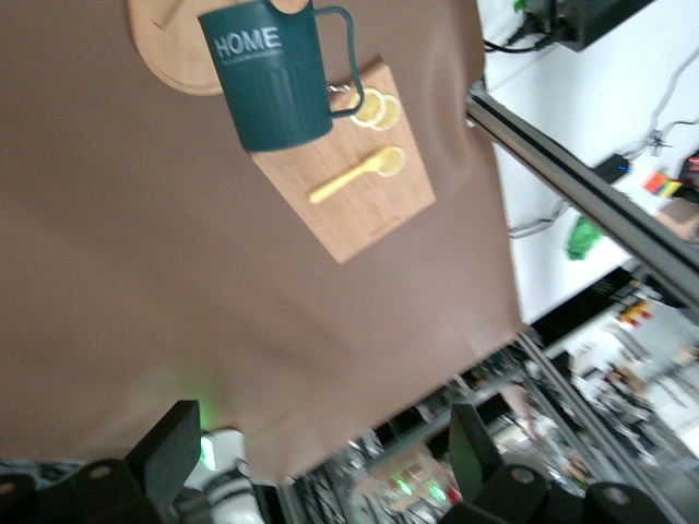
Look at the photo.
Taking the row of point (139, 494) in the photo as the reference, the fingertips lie above it.
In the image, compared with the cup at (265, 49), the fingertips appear lower.
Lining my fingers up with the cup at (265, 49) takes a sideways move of 4.7 centimeters left.
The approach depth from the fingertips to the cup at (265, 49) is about 13.1 centimeters.
